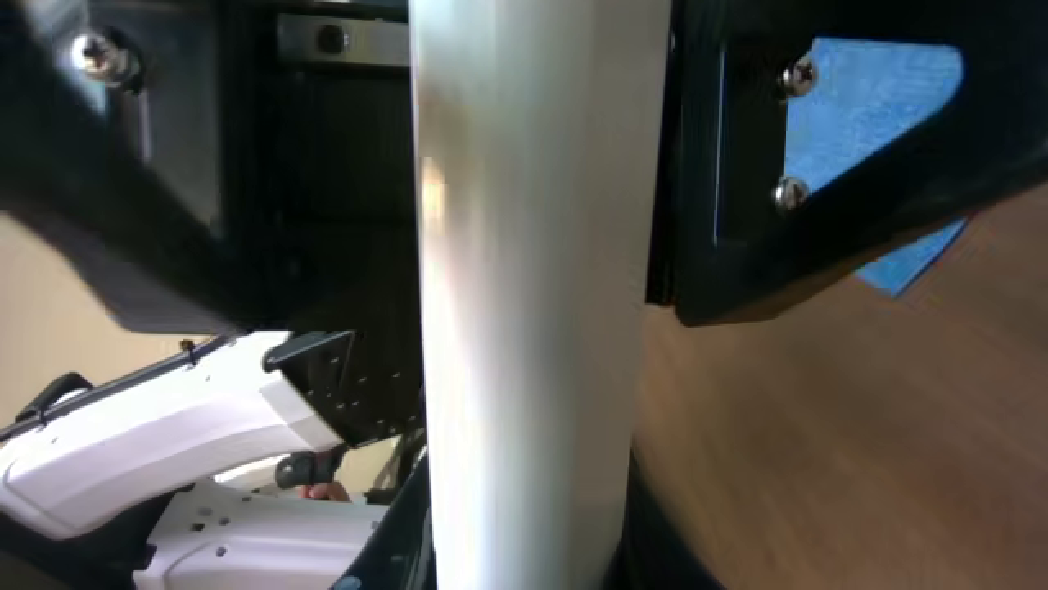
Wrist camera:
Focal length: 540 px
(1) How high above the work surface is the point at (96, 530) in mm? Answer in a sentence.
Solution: Relative to the work surface, the height of the point at (96, 530) is 376mm.
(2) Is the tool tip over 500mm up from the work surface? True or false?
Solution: False.
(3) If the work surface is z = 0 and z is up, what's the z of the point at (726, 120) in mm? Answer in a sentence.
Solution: The point at (726, 120) is 276mm above the work surface.
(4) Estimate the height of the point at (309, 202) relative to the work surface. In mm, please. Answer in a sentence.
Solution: Measured up from the work surface, the point at (309, 202) is at 332mm.
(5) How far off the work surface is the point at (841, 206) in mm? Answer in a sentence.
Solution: Relative to the work surface, the height of the point at (841, 206) is 274mm.
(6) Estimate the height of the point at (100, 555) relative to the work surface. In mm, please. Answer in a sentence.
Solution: Measured up from the work surface, the point at (100, 555) is at 369mm.
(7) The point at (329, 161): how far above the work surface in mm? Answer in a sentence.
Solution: Relative to the work surface, the height of the point at (329, 161) is 332mm.
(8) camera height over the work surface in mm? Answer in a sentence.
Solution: The camera is 320mm above the work surface.
